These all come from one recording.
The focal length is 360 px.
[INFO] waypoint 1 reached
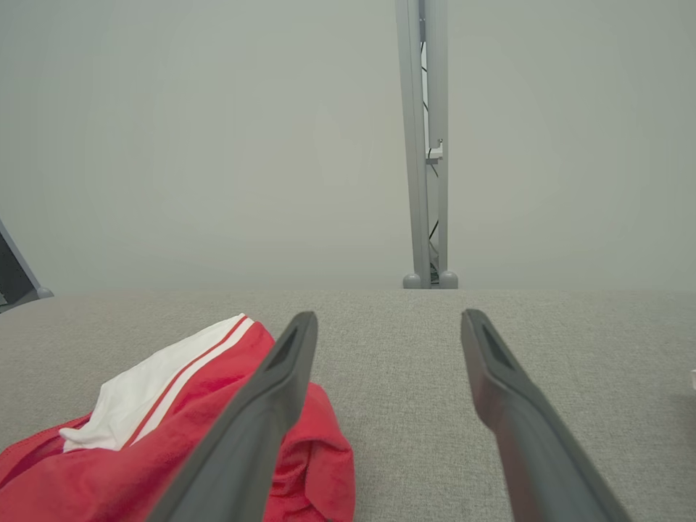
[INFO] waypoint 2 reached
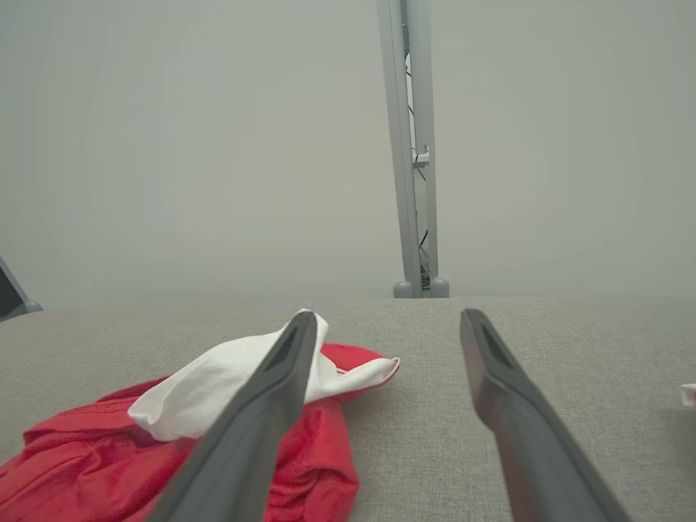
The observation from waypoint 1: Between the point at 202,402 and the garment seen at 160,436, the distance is 2.7 centimeters.
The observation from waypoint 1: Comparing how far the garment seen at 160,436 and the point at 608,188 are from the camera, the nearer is the garment seen at 160,436.
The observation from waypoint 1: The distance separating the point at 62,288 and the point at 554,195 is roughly 119.0 centimeters.
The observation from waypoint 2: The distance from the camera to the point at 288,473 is 19.1 centimeters.
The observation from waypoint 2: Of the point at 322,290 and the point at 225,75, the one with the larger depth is the point at 322,290.
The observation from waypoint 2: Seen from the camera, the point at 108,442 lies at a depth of 23.4 centimeters.
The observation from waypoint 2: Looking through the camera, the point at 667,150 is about 53.4 centimeters away.
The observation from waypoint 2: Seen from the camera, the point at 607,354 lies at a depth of 29.4 centimeters.
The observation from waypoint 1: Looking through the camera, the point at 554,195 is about 62.3 centimeters away.
